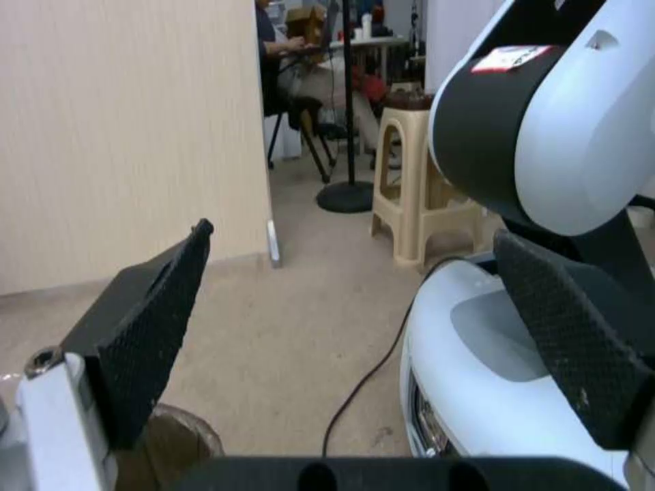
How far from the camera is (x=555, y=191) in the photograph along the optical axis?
29.9 centimetres

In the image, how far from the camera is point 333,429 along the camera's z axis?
0.665 metres

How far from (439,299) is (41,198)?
4.309 feet

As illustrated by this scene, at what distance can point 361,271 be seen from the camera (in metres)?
1.188

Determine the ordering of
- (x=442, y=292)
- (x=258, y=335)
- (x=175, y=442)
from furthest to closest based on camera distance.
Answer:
(x=258, y=335)
(x=442, y=292)
(x=175, y=442)

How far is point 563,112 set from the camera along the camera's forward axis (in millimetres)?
283

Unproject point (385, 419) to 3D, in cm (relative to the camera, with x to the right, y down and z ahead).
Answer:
(11.4, 26.6, 67.6)

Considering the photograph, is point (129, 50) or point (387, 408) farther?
point (129, 50)

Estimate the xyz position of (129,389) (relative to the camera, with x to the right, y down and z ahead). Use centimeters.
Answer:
(-4.8, 2.6, 7.9)

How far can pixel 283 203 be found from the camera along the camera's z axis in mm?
1857

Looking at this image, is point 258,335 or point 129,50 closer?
point 258,335

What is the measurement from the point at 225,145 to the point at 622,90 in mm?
1151

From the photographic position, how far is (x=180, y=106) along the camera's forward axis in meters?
1.161

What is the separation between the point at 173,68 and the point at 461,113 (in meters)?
1.063

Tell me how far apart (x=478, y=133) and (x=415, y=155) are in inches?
30.53

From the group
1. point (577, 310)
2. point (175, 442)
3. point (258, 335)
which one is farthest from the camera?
point (258, 335)

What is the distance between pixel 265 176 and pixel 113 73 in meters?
0.558

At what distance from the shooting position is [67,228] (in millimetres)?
1167

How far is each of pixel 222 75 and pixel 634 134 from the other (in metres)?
1.159

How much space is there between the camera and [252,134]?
123.3 cm

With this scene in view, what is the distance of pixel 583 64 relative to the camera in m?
0.283

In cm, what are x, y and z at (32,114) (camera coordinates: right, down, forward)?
(-96.3, -31.8, 106.9)

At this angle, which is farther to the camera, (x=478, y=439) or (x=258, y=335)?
(x=258, y=335)
